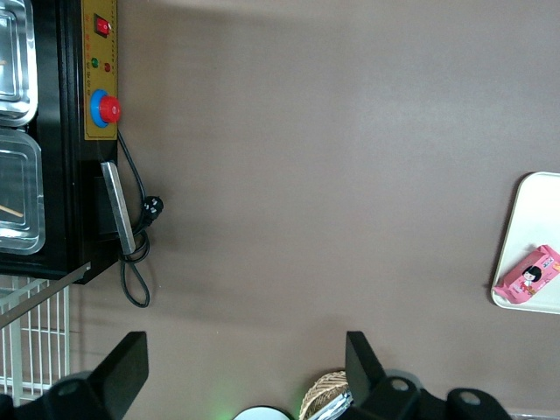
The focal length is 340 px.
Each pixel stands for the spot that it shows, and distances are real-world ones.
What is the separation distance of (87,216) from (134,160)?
0.144 meters

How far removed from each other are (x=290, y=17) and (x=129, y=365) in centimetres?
57.0

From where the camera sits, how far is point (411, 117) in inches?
22.45

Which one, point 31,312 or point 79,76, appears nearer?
point 79,76

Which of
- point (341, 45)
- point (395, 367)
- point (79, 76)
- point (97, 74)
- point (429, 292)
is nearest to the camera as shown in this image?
point (79, 76)

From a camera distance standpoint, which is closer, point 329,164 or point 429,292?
point 329,164

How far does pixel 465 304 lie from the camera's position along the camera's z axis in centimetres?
64.1

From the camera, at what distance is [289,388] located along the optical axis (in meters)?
0.693

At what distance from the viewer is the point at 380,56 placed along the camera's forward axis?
0.551m

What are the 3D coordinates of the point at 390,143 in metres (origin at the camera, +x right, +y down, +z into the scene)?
(0.185, -0.123, 0.581)

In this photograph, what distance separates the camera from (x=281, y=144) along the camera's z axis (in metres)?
0.588

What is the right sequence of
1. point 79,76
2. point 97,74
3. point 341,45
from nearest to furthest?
point 79,76, point 97,74, point 341,45

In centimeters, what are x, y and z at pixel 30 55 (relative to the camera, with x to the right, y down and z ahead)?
(-32.4, -20.5, 43.5)

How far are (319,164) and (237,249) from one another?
21.8 centimetres

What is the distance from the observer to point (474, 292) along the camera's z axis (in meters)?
0.636

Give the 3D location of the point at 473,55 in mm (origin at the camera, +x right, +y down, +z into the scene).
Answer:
(310, -258, 546)

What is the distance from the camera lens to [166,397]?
2.323 feet

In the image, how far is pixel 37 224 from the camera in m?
0.481

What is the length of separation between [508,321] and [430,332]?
0.148 m

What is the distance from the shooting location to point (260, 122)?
0.581 metres

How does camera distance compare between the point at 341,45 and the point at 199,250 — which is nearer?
the point at 341,45

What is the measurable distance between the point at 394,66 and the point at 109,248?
1.878 ft

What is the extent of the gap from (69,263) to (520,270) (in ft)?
2.436
